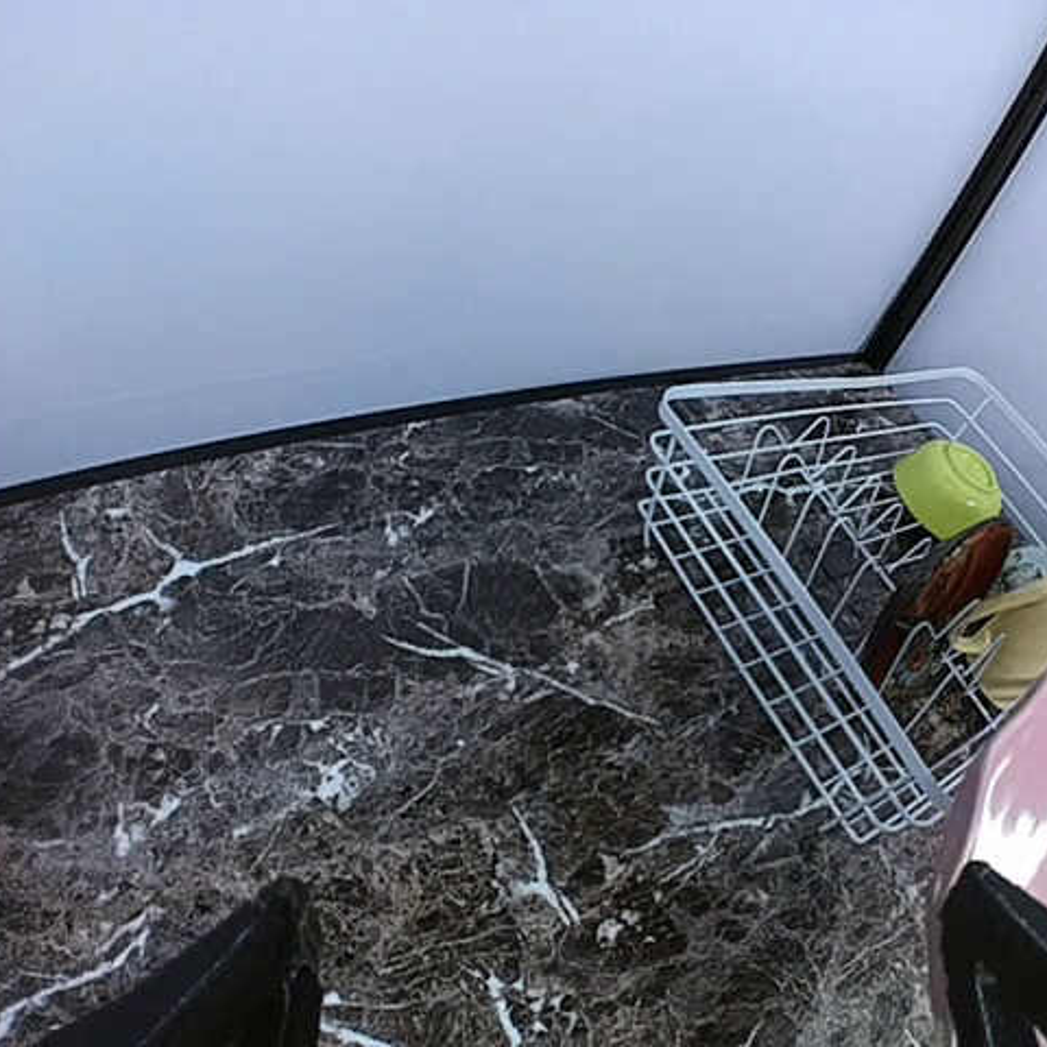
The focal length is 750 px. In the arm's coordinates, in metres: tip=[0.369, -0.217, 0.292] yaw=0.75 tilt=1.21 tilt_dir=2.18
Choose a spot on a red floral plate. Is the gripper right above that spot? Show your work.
Red floral plate: at (947, 590)
Going straight down, the gripper lands at: (430, 1043)
Error right in the picture ≈ 0.276 m
Error up in the picture ≈ 0.255 m
Picture right, in the arm's axes = (cos(yaw), sin(yaw)) = (cos(0.75), sin(0.75)) = (0.732, 0.682)
Picture up, in the arm's axes = (-sin(yaw), cos(yaw)) = (-0.682, 0.732)
Move = error right × picture right + error up × picture up = 0.276 × (0.732, 0.682) + 0.255 × (-0.682, 0.732) = (0.028, 0.375) m
New position = tip + move = (0.369, -0.217) + (0.028, 0.375) = (0.397, 0.158) m
Length of the move = √(0.028² + 0.375²) = 0.376 m
Lined up (within 0.02 m)? 0.376 ≥ 0.02, so no
